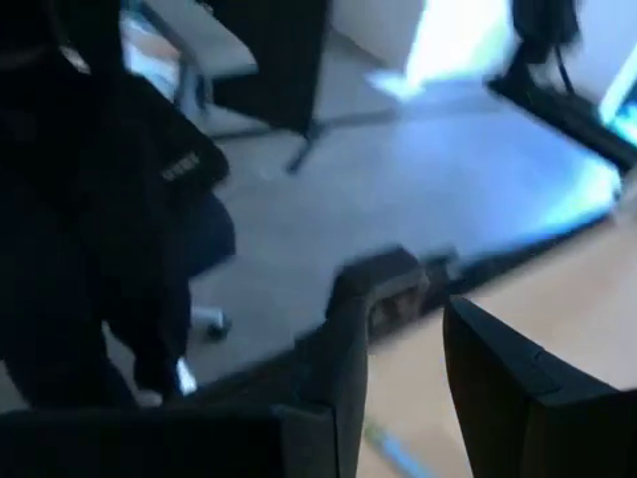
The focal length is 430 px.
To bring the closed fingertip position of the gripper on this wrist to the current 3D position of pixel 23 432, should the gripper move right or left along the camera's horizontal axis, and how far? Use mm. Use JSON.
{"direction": "left", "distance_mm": 46}

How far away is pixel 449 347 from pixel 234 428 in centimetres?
6.6

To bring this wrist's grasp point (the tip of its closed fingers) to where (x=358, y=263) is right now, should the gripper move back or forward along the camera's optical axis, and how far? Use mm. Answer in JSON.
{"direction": "forward", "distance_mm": 113}

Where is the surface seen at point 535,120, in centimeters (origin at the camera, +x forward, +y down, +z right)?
(56.9, -16.5, 30.1)

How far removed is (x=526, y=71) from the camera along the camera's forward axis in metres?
0.571

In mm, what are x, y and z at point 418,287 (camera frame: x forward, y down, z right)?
(230, 26, 55)

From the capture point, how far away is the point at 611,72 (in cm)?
53.4

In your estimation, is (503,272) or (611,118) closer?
(503,272)

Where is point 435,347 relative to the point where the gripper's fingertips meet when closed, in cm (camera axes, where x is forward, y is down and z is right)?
(14.9, 4.6, 5.0)

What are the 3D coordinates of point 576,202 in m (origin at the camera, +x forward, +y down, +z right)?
(0.428, -0.039, 0.272)

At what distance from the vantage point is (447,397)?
0.232 m

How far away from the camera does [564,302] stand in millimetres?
303

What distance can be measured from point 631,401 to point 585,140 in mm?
587

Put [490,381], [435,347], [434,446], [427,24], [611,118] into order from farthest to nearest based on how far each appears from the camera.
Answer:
[427,24], [611,118], [435,347], [434,446], [490,381]

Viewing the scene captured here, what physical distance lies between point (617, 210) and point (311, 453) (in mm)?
482

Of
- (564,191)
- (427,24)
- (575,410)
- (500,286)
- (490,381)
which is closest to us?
(575,410)

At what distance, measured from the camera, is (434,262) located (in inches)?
9.94

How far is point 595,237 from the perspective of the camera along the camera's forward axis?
375mm

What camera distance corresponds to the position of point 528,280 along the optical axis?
31.4 cm

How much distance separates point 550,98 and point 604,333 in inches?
15.62

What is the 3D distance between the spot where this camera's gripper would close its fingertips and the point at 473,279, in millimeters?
217

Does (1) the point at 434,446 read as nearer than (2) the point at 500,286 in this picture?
Yes

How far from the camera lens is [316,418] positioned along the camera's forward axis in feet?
0.166

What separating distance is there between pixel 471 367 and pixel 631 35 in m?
0.636

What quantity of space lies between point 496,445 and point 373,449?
154 millimetres

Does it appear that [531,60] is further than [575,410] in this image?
Yes

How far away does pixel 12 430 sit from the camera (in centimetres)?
3.8
